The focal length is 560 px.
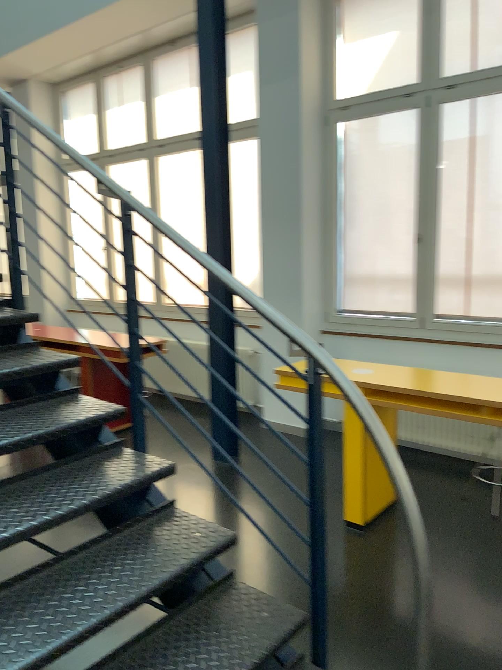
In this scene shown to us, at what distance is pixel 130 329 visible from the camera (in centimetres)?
222

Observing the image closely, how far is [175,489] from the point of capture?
380cm

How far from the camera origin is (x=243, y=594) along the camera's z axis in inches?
72.3

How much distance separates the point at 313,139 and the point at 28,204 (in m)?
2.66

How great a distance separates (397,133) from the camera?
4473 mm

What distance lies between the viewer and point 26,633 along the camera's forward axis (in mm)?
1408

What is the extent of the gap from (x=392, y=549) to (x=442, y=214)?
8.35ft

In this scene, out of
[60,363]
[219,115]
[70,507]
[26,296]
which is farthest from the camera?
[219,115]

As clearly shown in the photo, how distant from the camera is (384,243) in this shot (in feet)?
15.4

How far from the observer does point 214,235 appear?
4109mm

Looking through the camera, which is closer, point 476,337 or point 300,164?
point 476,337

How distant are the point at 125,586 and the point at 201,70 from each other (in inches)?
138

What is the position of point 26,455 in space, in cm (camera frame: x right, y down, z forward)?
(-80, 45, 198)

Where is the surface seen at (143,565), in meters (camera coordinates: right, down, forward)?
(-0.32, 0.72, 1.69)

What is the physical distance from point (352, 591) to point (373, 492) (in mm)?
797

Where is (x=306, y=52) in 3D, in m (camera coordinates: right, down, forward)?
(0.45, -2.20, 4.46)

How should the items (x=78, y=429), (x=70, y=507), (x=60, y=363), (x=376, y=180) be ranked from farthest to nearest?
(x=376, y=180)
(x=60, y=363)
(x=78, y=429)
(x=70, y=507)

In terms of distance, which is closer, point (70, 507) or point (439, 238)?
point (70, 507)

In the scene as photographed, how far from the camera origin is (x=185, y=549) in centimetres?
179

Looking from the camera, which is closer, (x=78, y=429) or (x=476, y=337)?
(x=78, y=429)

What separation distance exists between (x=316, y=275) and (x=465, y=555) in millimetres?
2573

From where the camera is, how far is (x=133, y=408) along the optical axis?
230cm

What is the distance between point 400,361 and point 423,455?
2.47 feet
